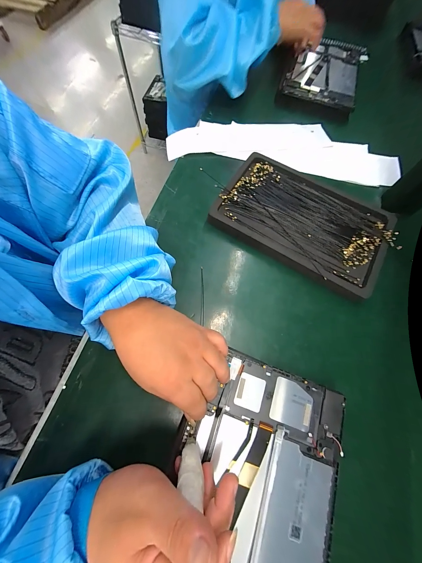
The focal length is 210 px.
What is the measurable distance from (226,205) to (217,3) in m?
0.339

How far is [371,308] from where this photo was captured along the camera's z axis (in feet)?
0.971

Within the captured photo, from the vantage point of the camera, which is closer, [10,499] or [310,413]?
[10,499]

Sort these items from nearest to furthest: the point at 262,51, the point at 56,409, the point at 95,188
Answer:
the point at 95,188
the point at 56,409
the point at 262,51

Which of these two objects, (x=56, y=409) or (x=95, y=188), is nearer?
(x=95, y=188)

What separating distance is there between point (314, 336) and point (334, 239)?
0.144 m

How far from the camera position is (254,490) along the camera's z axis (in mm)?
195

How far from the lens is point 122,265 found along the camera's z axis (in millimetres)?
174

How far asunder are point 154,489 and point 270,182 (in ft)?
1.264

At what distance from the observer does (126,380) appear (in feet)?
0.808

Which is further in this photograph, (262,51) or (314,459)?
(262,51)

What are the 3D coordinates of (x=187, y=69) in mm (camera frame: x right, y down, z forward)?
(-42, -381, 388)

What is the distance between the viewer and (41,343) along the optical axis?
0.748 ft

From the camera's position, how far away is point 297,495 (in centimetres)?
19.8

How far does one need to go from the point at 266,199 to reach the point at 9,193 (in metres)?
0.300

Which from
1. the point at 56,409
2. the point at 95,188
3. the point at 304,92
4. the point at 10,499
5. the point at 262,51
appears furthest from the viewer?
the point at 304,92

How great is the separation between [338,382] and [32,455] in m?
0.339

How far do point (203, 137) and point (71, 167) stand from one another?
0.299 meters

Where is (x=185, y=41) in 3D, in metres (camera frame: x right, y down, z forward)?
(-0.044, -0.409, 0.367)

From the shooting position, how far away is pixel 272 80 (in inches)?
17.26

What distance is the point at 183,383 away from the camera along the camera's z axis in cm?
17.9

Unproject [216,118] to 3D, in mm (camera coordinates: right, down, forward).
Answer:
(11, -313, 413)

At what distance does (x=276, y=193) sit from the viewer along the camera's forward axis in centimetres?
34.1
